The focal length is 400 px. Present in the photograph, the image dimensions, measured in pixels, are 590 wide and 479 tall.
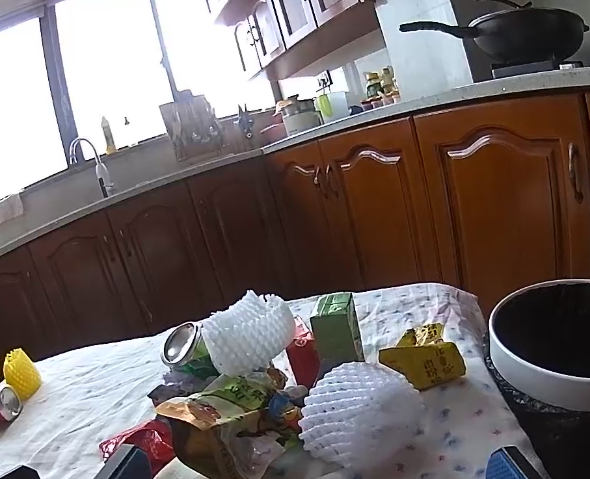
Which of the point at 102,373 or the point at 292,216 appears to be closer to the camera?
the point at 102,373

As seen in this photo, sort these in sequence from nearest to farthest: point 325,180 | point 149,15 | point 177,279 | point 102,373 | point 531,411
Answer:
point 531,411 → point 102,373 → point 325,180 → point 177,279 → point 149,15

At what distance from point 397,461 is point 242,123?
2014mm

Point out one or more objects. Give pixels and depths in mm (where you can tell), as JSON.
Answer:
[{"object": "round white foam-net sleeve", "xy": [361, 422]}, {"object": "white-rimmed black bin", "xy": [585, 387], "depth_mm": 219}]

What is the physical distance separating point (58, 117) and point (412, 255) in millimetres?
2016

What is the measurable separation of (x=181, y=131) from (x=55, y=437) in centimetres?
175.5

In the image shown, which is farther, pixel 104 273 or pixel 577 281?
pixel 104 273

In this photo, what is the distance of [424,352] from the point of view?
307mm

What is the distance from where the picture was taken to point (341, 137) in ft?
4.092

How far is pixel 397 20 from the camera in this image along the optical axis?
1.238m

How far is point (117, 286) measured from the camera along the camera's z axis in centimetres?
151.3

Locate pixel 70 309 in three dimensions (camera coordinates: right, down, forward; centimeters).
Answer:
(-90.8, 23.3, 142.2)

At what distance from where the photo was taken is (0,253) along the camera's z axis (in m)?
1.282

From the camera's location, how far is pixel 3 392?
0.470 metres

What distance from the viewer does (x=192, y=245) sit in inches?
64.92

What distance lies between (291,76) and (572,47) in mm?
1870

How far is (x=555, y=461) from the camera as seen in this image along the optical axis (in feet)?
0.764

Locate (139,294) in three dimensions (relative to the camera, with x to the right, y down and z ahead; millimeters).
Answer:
(-641, 204, 1556)
